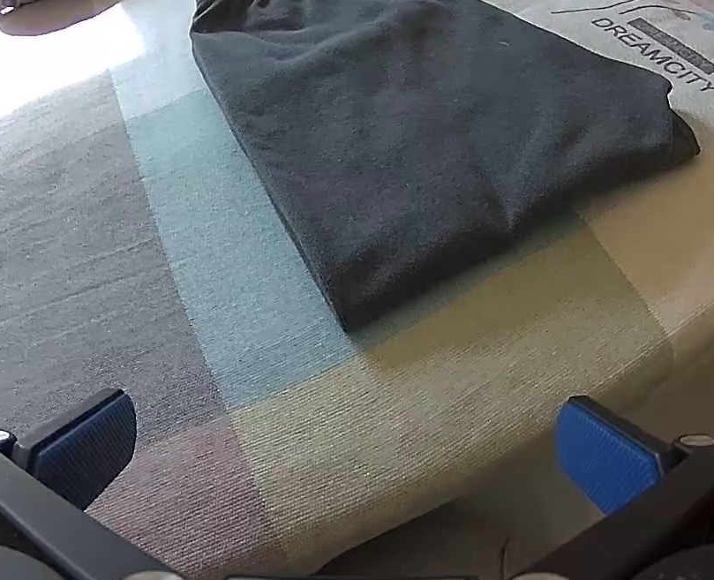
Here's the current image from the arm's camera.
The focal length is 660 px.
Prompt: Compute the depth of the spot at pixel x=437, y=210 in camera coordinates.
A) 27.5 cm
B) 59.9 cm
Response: A) 27.5 cm

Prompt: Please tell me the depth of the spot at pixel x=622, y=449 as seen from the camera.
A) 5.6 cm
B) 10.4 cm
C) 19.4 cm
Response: B) 10.4 cm

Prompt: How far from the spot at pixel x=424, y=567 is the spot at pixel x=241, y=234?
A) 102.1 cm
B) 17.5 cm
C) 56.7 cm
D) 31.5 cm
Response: B) 17.5 cm

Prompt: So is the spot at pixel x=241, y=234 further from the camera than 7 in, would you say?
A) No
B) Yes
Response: B) Yes

